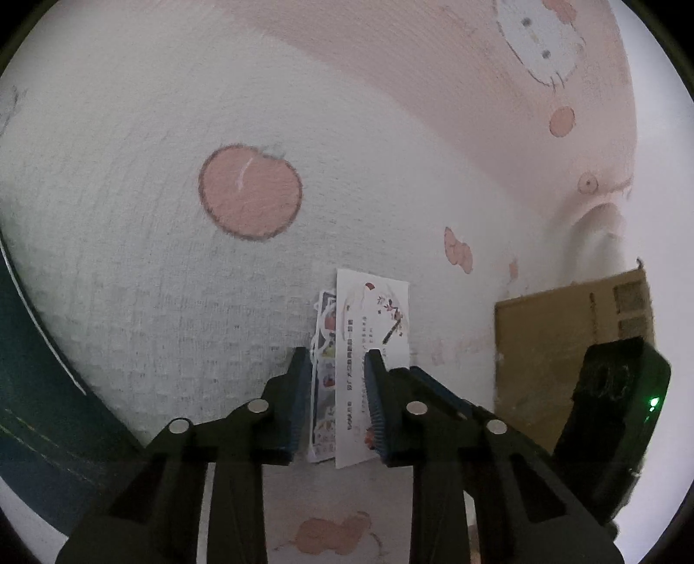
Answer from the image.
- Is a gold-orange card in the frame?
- No
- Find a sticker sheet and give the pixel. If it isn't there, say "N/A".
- (325, 346)
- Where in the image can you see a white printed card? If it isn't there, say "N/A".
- (373, 338)
